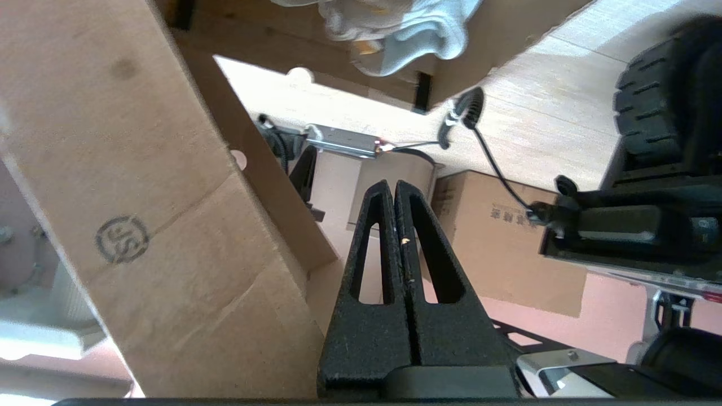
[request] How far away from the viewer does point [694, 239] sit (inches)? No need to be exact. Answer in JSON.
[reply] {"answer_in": 11}
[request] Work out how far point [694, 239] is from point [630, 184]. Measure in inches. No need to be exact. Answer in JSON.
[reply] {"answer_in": 3}
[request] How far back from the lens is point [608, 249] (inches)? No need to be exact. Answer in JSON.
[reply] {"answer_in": 14}
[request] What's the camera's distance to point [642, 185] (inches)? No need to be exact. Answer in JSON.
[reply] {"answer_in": 13}
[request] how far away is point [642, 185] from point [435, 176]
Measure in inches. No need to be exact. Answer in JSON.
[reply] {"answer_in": 40}
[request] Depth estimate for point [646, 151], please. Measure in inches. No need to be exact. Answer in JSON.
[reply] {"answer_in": 13}
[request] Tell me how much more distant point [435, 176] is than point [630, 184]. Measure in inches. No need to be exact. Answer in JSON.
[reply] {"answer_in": 40}
